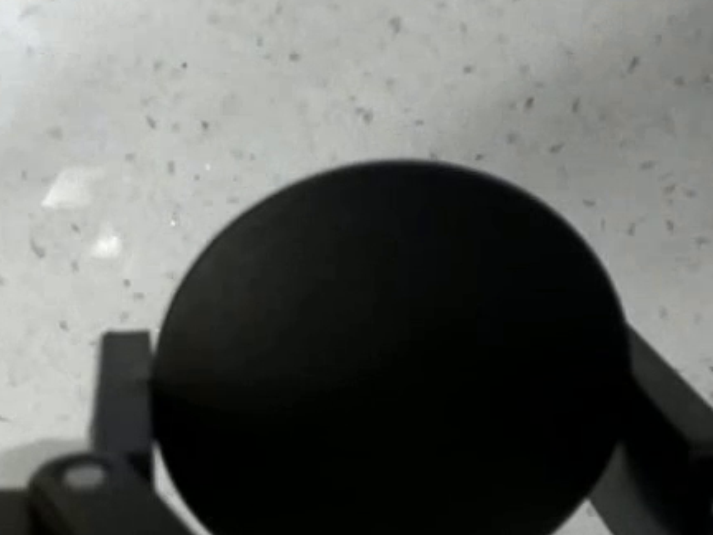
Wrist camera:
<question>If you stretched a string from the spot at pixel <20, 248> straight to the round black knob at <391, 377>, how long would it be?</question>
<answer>About 15.1 centimeters</answer>
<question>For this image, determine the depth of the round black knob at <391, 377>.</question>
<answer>About 14.8 centimeters</answer>
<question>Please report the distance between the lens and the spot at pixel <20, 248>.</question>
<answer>About 27.3 centimeters</answer>
